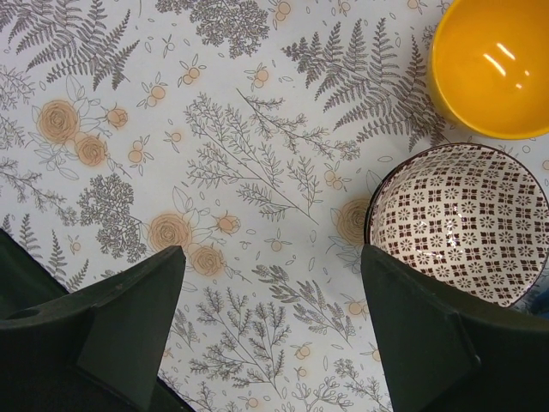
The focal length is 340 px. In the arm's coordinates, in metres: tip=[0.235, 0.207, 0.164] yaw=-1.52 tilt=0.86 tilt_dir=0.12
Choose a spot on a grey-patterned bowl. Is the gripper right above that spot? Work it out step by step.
Grey-patterned bowl: pixel (460, 212)
Spot straight below the gripper: (286, 229)
Offset right in the picture ≈ 0.135 m
Offset up in the picture ≈ 0.016 m
Picture right, in the arm's axes = (cos(yaw), sin(yaw)) = (cos(-1.52), sin(-1.52)) = (0.051, -0.999)
Picture up, in the arm's axes = (-sin(yaw), cos(yaw)) = (0.999, 0.051)
Move = offset right × picture right + offset up × picture up = 0.135 × (0.051, -0.999) + 0.016 × (0.999, 0.051) = (0.023, -0.134) m
Target = tip + move = (0.235, 0.207) + (0.023, -0.134) = (0.258, 0.073) m
Length of the move = √(0.023² + (-0.134)²) = 0.136 m
Lined up (within 0.02 m)? 0.136 ≥ 0.02, so no
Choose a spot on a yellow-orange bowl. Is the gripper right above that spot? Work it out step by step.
Yellow-orange bowl: pixel (489, 62)
Spot straight below the gripper: (286, 229)
Offset right in the picture ≈ 0.158 m
Offset up in the picture ≈ 0.132 m
Picture right, in the arm's axes = (cos(yaw), sin(yaw)) = (cos(-1.52), sin(-1.52)) = (0.051, -0.999)
Picture up, in the arm's axes = (-sin(yaw), cos(yaw)) = (0.999, 0.051)
Move = offset right × picture right + offset up × picture up = 0.158 × (0.051, -0.999) + 0.132 × (0.999, 0.051) = (0.140, -0.151) m
Target = tip + move = (0.235, 0.207) + (0.140, -0.151) = (0.375, 0.056) m
Length of the move = √(0.140² + (-0.151)²) = 0.206 m
Lined up (within 0.02 m)? 0.206 ≥ 0.02, so no
